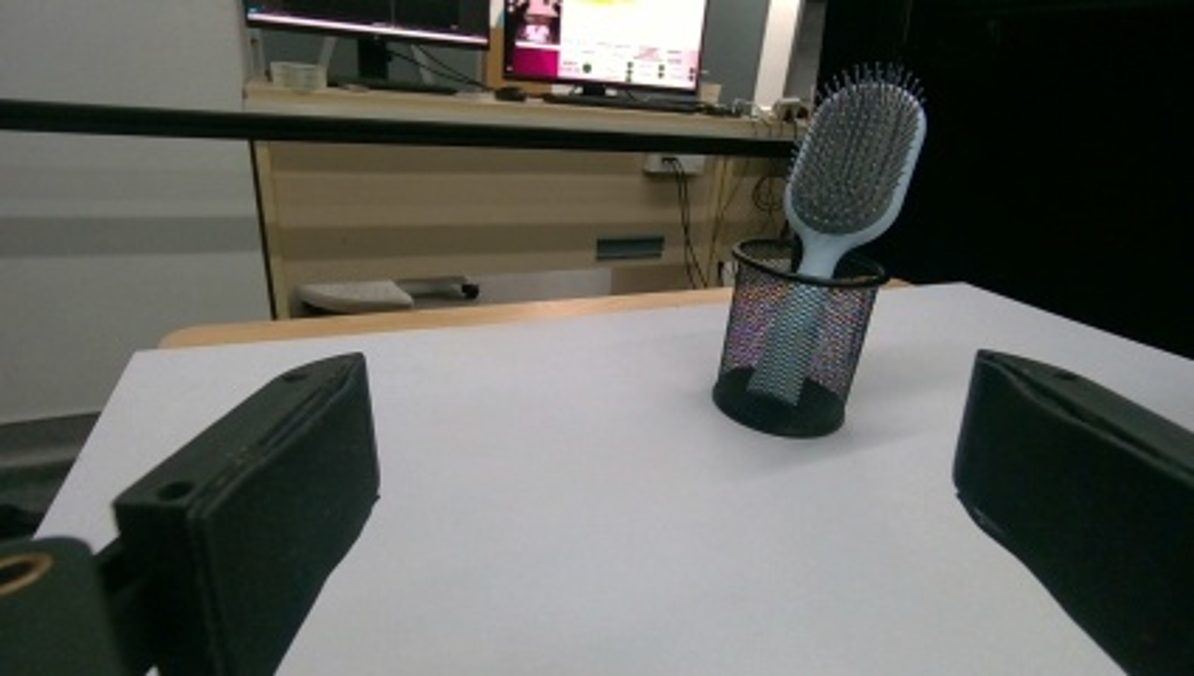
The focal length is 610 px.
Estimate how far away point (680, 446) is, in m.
0.33
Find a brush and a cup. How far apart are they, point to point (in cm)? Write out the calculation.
Brush: at (860, 147), depth ≈ 36.3 cm
Cup: at (784, 373), depth ≈ 34.2 cm
Difference in the image plane ≈ 14.3 cm
Depth difference = 36.3 − 34.2 = 2.1 cm
Straight-line distance = √(difference in the image plane² + depth difference²) = √(14.3² + 2.1²) = 14.5 cm
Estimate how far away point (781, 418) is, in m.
0.35
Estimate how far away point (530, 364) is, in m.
0.41
